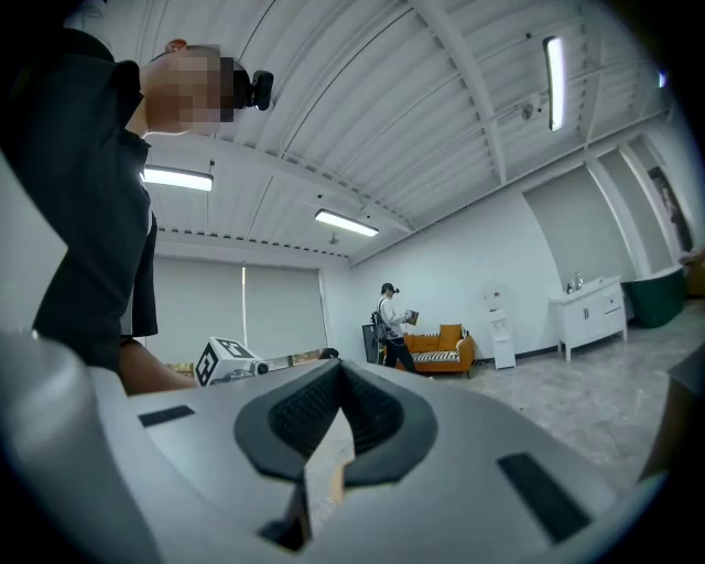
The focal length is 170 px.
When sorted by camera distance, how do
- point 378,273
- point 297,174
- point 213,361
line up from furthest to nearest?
1. point 378,273
2. point 297,174
3. point 213,361

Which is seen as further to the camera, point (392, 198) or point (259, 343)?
point (259, 343)

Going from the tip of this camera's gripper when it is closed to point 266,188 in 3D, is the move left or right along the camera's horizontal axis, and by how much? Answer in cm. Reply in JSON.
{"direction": "left", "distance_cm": 102.3}

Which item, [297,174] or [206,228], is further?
[206,228]

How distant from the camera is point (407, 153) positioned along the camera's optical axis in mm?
1648

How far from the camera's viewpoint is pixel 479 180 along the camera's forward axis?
205.9cm

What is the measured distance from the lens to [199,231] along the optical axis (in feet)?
7.444

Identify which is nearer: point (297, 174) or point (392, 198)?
point (297, 174)

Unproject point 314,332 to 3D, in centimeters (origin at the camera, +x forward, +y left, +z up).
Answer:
(361.2, 70.3, -112.4)

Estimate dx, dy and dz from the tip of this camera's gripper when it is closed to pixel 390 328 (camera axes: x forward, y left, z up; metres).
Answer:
(2.374, -0.699, -0.673)

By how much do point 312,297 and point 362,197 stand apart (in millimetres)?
2441

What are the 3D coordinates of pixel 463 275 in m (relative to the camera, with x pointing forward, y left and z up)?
(2.588, -2.077, 0.109)

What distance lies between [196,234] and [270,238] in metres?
1.375

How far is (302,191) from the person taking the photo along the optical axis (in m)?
2.040

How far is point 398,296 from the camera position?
3570 mm

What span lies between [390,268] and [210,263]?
3.758 m

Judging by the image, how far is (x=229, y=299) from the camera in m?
2.723

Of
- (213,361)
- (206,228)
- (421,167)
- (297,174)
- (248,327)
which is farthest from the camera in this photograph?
(248,327)

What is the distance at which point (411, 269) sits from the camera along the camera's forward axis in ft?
11.108

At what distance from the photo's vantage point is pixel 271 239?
10.043ft

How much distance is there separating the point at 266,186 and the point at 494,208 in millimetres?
3588

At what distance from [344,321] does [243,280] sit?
2.426 m

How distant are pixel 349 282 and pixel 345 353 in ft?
5.958

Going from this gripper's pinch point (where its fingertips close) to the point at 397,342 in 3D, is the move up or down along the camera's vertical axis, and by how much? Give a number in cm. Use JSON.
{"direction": "down", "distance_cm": 86.6}

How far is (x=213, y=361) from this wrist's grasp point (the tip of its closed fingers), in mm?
193

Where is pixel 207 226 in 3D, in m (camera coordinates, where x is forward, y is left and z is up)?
(2.210, 2.284, 0.923)

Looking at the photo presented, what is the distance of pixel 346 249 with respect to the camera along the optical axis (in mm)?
4091
